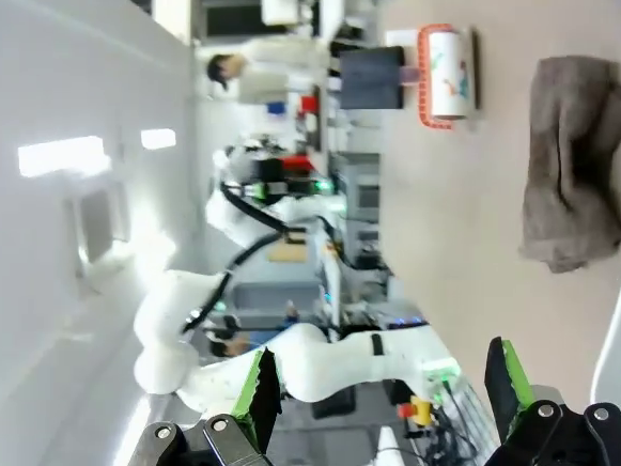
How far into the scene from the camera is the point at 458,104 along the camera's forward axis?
411 mm

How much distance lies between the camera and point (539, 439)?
2.69 inches

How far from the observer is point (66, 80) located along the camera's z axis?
2133mm

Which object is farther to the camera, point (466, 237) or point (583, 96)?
point (466, 237)

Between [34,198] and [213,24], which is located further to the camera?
[213,24]

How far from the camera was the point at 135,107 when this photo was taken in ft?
10.80

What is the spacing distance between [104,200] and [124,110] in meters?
0.89

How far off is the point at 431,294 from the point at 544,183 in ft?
1.29

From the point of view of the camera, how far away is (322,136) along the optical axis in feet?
6.80

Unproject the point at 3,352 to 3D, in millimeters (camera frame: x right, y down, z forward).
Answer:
(-1543, 594, 1465)

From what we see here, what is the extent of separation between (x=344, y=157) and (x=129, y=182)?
205.3cm

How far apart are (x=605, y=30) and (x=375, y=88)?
29.7 cm

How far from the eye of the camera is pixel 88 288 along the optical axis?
2437 millimetres

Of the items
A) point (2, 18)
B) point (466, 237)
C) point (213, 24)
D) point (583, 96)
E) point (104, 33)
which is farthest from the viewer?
point (213, 24)

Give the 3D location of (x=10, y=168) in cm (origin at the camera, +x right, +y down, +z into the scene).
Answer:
(-159.1, -35.3, 162.1)

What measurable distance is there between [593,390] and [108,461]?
3.08 m

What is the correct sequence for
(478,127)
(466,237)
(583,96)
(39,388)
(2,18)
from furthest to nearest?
(39,388) > (2,18) > (466,237) > (478,127) > (583,96)

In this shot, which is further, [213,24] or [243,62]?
[213,24]

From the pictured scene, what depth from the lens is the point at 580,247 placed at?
232mm

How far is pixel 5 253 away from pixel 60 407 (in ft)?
3.29

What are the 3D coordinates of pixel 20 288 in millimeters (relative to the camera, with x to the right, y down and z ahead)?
(-1567, 291, 1692)

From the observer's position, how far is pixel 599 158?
8.89 inches

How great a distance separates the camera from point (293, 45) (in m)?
2.08
